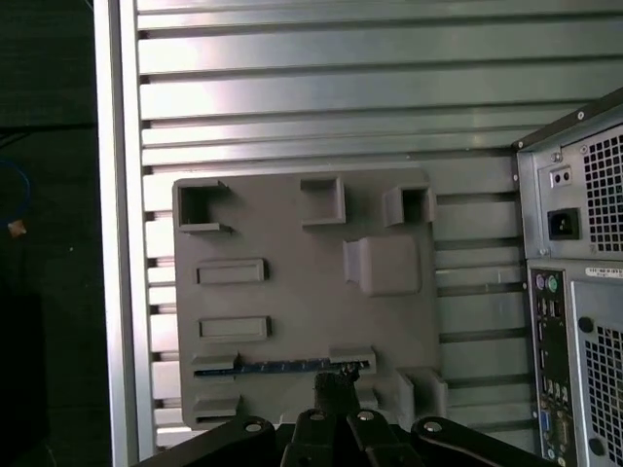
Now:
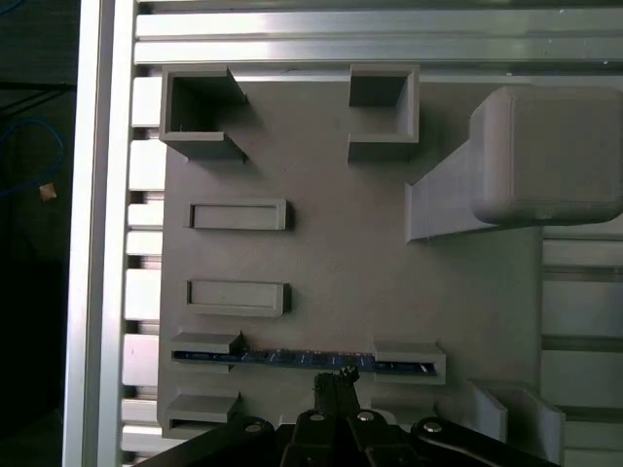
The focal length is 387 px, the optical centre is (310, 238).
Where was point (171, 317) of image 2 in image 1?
[188, 347]
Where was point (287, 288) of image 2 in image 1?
[268, 319]
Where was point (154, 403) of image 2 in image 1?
[179, 409]
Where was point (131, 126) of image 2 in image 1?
[144, 211]
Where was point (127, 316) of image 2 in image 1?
[152, 350]
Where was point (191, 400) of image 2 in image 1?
[207, 403]
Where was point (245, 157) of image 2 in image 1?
[231, 230]
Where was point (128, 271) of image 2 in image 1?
[151, 317]
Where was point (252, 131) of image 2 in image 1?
[235, 211]
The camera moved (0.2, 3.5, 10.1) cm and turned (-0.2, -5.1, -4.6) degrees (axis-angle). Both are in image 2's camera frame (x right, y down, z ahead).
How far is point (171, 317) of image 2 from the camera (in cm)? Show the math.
Match in image 1: (188, 347)
Lens distortion: small
With the camera's turn undone = (188, 347) rotated by (0.2, 5.1, 4.6) degrees = (217, 334)
Shift in x = 217 - 171 = 46 px
Pixels from centre = 217 - 310 = -93 px
Depth = (focal length · move right - pixels from centre · move ahead) / shift = (387 · 0.2 - (-93) · 10.1) / 46 = (77.4 - (-939.3)) / 46 = 1016.7 / 46 = 22.1 cm
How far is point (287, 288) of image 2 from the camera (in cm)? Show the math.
Match in image 1: (268, 319)
Lens distortion: small
With the camera's turn undone = (268, 319) rotated by (0.2, 5.1, 4.6) degrees = (296, 315)
Shift in y = 315 - 288 = 27 px
Pixels from centre = 315 - 238 = 77 px
Depth = (focal length · move down - pixels from centre · move ahead) / shift = (387 · 3.5 - 77 · 10.1) / 27 = (1354.5 - 777.7) / 27 = 576.8 / 27 = 21.4 cm
